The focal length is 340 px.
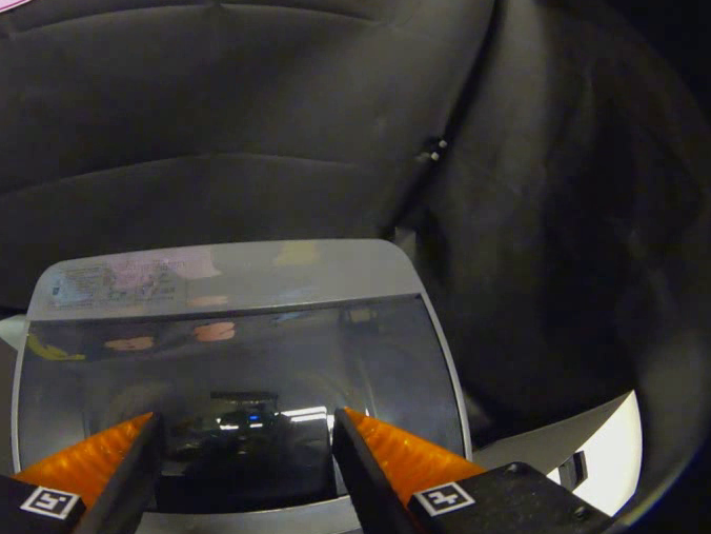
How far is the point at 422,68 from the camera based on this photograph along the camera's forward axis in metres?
0.60

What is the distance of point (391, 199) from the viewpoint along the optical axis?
3.026 ft

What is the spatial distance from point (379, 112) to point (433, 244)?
1.414 ft

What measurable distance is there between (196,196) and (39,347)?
54.3 centimetres

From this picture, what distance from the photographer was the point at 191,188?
0.63 metres

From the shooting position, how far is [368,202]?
2.949 ft

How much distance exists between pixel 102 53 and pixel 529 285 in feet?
3.10

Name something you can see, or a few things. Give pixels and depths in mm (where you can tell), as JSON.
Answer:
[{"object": "black cloth wall", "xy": [202, 132], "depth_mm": 536}, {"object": "washing machine", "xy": [244, 384]}]

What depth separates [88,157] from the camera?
454 mm

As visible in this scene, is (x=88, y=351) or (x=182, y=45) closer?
(x=88, y=351)

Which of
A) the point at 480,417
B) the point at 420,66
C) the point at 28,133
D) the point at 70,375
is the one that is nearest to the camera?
the point at 70,375

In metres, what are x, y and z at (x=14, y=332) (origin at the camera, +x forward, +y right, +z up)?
(0.782, -1.232, -0.276)

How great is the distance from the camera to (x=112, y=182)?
0.52 m

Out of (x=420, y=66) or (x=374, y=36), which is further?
(x=420, y=66)

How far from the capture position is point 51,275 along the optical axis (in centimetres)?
21.5

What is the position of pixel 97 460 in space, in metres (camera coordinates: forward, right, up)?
(0.075, -0.083, -0.079)

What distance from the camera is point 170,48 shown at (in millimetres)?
376

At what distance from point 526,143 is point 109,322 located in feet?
2.54
